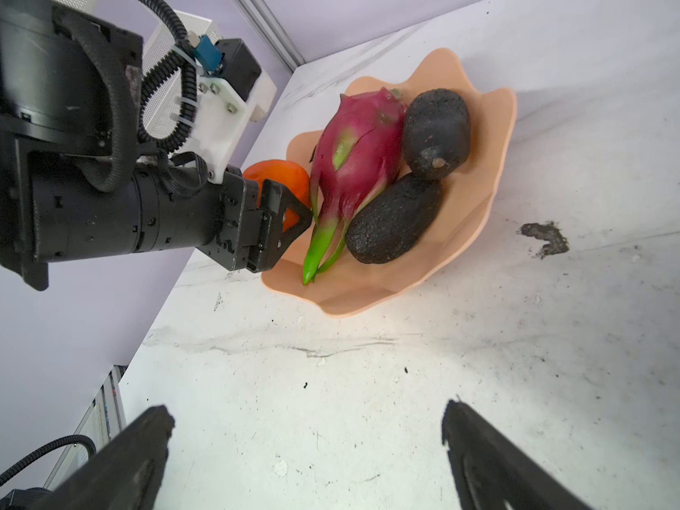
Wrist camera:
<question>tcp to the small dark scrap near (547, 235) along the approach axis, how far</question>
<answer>The small dark scrap near (547, 235): 13.3 centimetres.</answer>
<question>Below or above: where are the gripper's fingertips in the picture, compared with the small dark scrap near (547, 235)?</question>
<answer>The gripper's fingertips appear below the small dark scrap near (547, 235) in the picture.</answer>
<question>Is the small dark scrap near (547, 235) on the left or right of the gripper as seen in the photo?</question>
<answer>I'd say right.</answer>
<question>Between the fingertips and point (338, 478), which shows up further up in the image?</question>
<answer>In the image, the fingertips appear further up.</answer>
